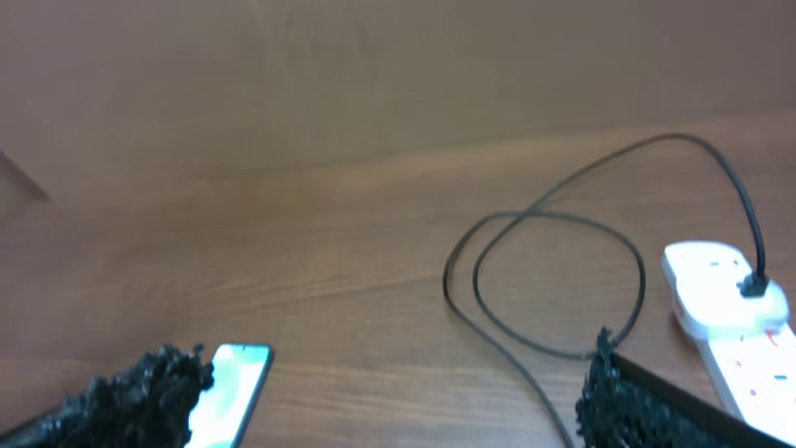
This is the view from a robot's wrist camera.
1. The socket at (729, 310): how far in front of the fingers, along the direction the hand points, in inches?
7.4 in
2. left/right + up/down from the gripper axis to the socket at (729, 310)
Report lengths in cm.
26.2 cm right, 12.2 cm down
